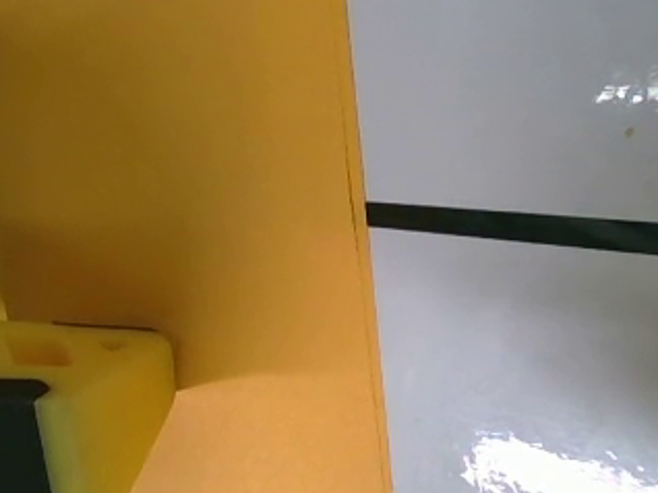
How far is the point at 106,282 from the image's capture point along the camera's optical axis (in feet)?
0.540

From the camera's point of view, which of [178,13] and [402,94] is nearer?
[402,94]

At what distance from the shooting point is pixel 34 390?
11.5 cm

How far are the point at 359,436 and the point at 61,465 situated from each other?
49 millimetres

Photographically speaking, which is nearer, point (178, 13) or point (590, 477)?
point (590, 477)

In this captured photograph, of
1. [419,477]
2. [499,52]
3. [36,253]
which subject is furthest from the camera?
[36,253]

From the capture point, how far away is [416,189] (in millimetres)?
122

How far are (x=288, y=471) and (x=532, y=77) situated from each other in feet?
0.281

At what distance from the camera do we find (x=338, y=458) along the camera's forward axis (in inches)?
5.67

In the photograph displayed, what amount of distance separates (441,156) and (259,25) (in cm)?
4.0

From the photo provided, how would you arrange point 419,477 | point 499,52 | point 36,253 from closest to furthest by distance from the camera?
point 499,52
point 419,477
point 36,253

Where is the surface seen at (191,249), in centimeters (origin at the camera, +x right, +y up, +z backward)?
(-2.6, -0.1, -15.3)

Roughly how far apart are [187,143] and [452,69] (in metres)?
0.056

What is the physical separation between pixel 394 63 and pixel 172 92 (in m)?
0.047

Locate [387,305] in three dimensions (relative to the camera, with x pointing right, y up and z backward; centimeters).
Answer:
(0.9, -0.9, -13.0)

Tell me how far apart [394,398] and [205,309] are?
0.042 metres

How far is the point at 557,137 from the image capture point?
105mm

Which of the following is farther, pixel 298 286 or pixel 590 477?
pixel 298 286

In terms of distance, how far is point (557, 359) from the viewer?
0.111m

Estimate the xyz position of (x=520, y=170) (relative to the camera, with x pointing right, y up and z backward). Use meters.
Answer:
(0.025, 0.010, -0.109)

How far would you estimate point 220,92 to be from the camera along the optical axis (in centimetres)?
14.2

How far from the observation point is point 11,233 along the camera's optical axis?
0.571ft

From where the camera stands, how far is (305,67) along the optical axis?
0.428 feet
